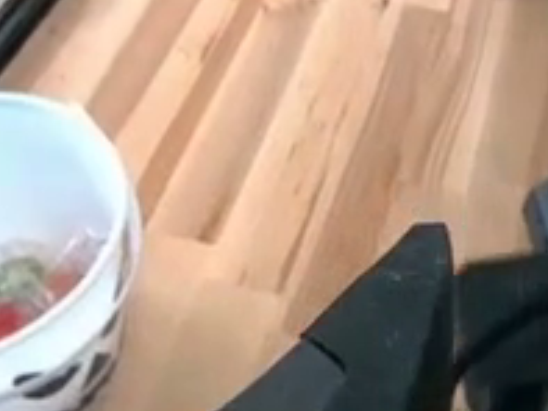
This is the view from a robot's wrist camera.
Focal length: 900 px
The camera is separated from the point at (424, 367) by seven centimetres.
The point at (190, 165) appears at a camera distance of fifty-eight centimetres.
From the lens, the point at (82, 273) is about forty-seven centimetres away.
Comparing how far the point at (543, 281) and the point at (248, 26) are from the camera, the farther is the point at (248, 26).
